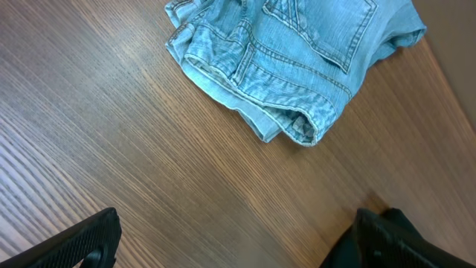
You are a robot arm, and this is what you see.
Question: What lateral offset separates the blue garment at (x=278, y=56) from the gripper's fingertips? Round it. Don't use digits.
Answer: Right by five centimetres

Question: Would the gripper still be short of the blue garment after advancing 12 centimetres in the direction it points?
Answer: Yes

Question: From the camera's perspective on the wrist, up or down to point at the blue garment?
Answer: Up

